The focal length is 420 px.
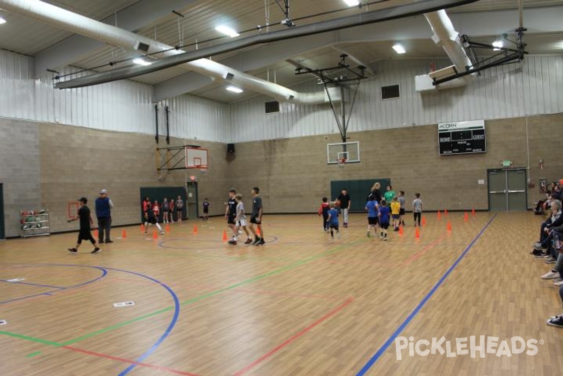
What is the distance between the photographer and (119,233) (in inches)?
754

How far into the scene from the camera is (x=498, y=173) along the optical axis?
23328 mm

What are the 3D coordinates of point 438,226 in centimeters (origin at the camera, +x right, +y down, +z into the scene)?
(624, 152, 1656)

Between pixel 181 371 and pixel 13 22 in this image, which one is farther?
pixel 13 22

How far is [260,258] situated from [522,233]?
28.0 ft

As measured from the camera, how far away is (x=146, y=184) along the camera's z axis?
24.5 meters

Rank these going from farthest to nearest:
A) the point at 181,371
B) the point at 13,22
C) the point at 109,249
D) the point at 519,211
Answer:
the point at 519,211, the point at 13,22, the point at 109,249, the point at 181,371

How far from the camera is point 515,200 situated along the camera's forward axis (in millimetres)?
23219

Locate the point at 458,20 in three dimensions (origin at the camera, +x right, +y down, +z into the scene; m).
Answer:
(7.41, -7.00, 17.44)

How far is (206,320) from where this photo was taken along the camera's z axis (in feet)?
18.0

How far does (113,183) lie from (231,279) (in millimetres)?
16768

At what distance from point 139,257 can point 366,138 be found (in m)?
18.2

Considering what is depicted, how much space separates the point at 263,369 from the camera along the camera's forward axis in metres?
3.88

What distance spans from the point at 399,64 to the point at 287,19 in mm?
14333

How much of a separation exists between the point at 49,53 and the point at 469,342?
796 inches

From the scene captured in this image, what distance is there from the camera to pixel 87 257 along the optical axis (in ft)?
38.0

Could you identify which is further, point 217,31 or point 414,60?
point 414,60

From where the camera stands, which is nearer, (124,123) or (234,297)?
(234,297)

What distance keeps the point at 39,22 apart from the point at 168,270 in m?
12.8

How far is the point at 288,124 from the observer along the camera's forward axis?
28750 mm

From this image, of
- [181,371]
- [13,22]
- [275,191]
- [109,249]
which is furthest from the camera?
[275,191]

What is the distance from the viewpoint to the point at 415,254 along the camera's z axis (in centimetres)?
1003

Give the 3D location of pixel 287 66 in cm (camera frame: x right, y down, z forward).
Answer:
(35, -718, 2459)
